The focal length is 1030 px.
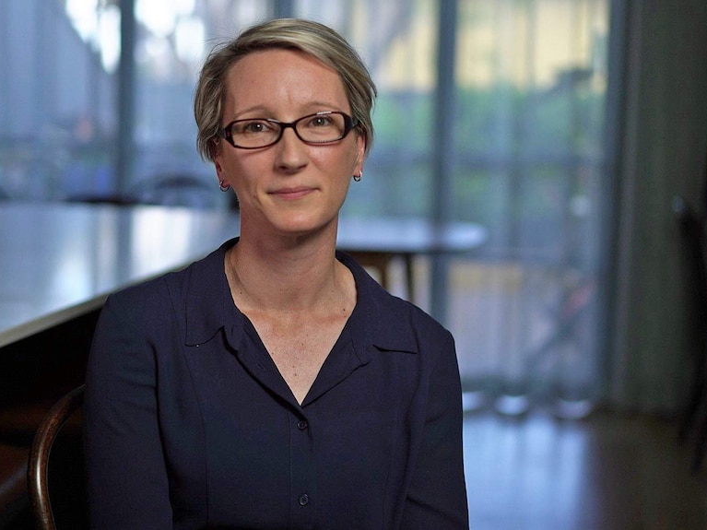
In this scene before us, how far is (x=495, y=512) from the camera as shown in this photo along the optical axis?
132 inches

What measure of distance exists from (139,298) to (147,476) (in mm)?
221

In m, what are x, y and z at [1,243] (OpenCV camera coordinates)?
(-0.88, -0.05, 2.57)

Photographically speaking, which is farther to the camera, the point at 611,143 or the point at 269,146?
the point at 611,143

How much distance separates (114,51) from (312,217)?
151 inches

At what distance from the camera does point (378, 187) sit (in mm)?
4789

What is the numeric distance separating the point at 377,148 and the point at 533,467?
5.44 feet

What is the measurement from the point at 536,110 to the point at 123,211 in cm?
192

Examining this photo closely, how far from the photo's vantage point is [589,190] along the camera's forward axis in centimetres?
461

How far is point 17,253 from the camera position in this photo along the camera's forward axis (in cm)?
243

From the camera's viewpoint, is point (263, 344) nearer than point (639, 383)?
Yes

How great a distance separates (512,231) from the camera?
15.3ft

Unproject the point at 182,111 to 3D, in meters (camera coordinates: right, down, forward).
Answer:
(-0.81, -0.72, 4.86)

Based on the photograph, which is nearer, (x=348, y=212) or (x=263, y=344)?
(x=263, y=344)

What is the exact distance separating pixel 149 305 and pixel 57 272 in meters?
0.92

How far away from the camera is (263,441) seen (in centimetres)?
129

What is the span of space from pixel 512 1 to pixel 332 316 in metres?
3.43

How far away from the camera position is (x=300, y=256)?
4.48 feet

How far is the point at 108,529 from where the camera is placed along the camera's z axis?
123cm

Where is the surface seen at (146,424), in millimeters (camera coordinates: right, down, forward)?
(-254, 195, 1266)

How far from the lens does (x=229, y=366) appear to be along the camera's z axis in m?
1.31
